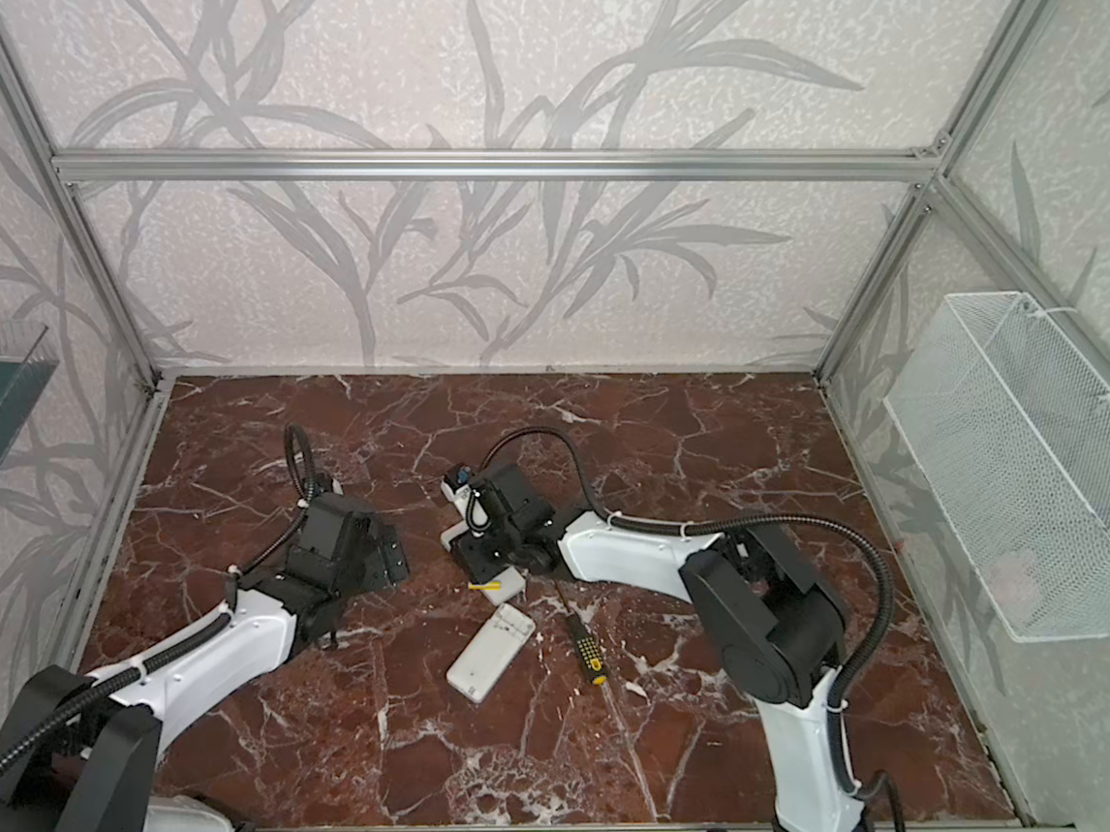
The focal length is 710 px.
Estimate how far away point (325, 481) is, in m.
0.828
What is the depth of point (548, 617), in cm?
95.8
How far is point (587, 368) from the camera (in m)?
1.284
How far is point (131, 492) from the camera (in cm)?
111.6
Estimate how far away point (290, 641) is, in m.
0.624
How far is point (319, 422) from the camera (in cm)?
118.6
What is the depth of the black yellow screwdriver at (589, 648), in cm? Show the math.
Opposite edges: (573, 612), (605, 684)
True size ≈ 9.9 cm
Size in pixels = √((605 - 573)² + (684 - 612)²) = 79 px
Distance from the camera = focal length · true size / size in pixels = 710 · 9.9 / 79 = 89.0 cm
